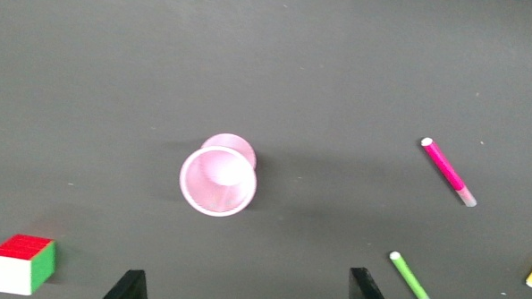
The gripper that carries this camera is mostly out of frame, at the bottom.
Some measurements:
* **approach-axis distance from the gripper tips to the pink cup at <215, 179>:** 34.3 cm
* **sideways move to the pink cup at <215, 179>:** 7.1 cm left
